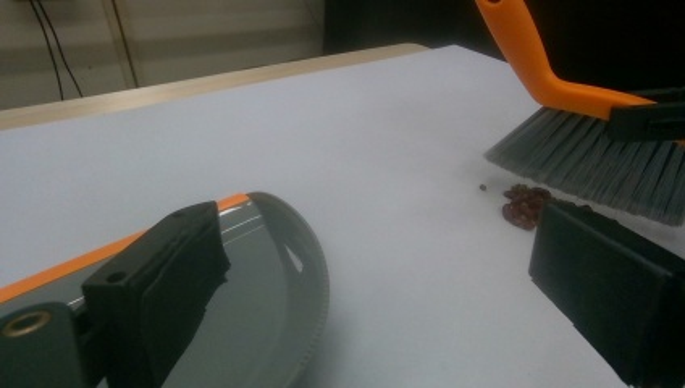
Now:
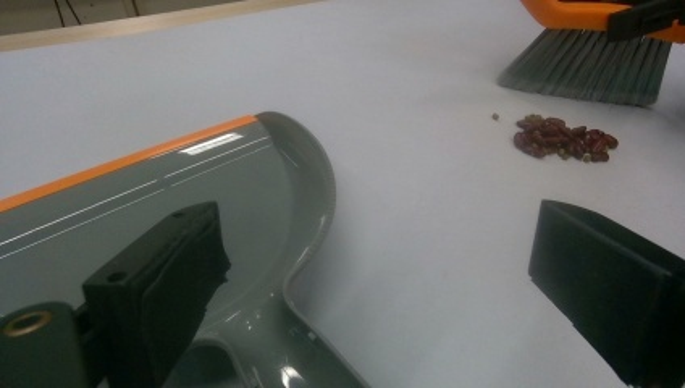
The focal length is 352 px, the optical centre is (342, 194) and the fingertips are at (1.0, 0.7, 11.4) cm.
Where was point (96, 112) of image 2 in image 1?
[87, 193]
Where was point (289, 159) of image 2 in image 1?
[280, 241]
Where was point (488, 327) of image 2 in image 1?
out of view
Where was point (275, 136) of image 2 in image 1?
[266, 215]
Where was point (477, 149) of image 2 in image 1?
[467, 223]
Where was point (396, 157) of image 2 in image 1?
[387, 234]
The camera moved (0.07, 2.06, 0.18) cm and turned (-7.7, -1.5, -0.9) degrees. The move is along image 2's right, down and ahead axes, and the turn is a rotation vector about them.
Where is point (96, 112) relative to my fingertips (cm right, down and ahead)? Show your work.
Same point in image 1: (87, 193)
Lens distortion: small
Without the rotation = (87, 193) rotated by (7.7, 1.5, 0.9) degrees = (99, 142)
Disparity in y = 142 - 112 = 30 px
Pixels from centre = 142 - 194 = -52 px
Depth = (focal length * move down - pixels from centre * move ahead) / disparity = (352 * 2.06 - (-52) * 0.18) / 30 = (725.12 - (-9.36)) / 30 = 734.48 / 30 = 24.5 cm
Right of the camera: about -17.4 cm
Down from the camera: about -5.8 cm
Offset = (right, down, depth) - fingertips = (-17.4, -5.8, 24.5) - (1.0, 0.7, 11.4) = (-18.4, -6.5, 13.1) cm
Between the fingers? no
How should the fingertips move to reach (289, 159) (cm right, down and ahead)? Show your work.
Same point in image 1: (280, 241)
Lens distortion: small
Without the rotation = (280, 241) rotated by (7.7, 1.5, 0.9) degrees = (290, 192)
Disparity in y = 192 - 159 = 33 px
Pixels from centre = 192 - 194 = -2 px
Depth = (focal length * move down - pixels from centre * move ahead) / disparity = (352 * 2.06 - (-2) * 0.18) / 33 = (725.12 - (-0.36)) / 33 = 725.48 / 33 = 22.0 cm
Right of the camera = (x - centre x) * depth / focal length = (289 - 342) * 22.0 / 352 = -3.3 cm
Down from the camera = (y - centre y) * depth / focal length = (159 - 194) * 22.0 / 352 = -2.2 cm
Offset = (right, down, depth) - fingertips = (-3.3, -2.2, 22.0) - (1.0, 0.7, 11.4) = (-4.3, -2.9, 10.6) cm
Between the fingers? no
